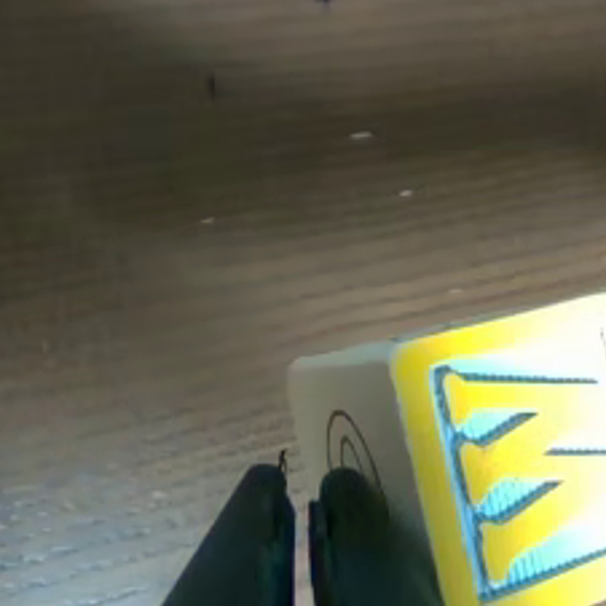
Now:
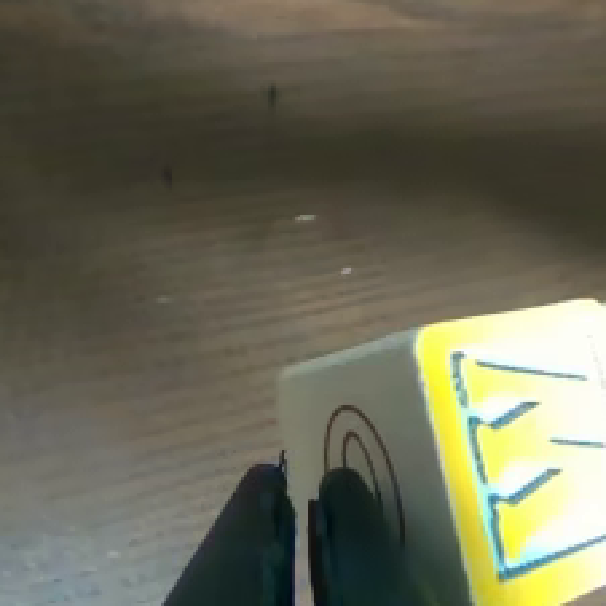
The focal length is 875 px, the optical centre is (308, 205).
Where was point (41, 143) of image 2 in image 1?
[74, 49]
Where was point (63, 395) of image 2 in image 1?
[101, 323]
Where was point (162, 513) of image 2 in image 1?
[210, 452]
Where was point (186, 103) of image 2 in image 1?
[231, 8]
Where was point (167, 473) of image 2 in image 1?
[215, 409]
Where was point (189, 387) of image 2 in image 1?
[237, 317]
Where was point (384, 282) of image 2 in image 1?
[446, 207]
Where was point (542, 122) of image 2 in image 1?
out of view
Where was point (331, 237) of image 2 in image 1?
[389, 157]
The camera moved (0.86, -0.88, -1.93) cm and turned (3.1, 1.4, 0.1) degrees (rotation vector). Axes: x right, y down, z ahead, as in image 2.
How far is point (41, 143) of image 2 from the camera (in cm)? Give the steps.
In image 1: (74, 49)
Lens distortion: small
With the camera's turn undone = (74, 49) rotated by (-3.1, -1.4, -0.1) degrees = (53, 97)
Shift in y = 97 - 143 = -46 px
Pixels from centre = 97 - 205 = -108 px
Depth = (focal length × move down - pixels from centre × move ahead) / shift = (875 × (-0.88) - (-108) × (-1.93)) / (-46) = (-770 - 208.44) / (-46) = -978.44 / (-46) = 21.3 cm
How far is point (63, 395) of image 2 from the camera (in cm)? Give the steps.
In image 1: (101, 323)
Lens distortion: small
With the camera's turn undone = (101, 323) rotated by (-3.1, -1.4, -0.1) degrees = (77, 373)
Shift in y = 373 - 395 = -22 px
Pixels from centre = 373 - 205 = 168 px
Depth = (focal length × move down - pixels from centre × move ahead) / shift = (875 × (-0.88) - 168 × (-1.93)) / (-22) = (-770 - (-324.24)) / (-22) = -445.76 / (-22) = 20.3 cm
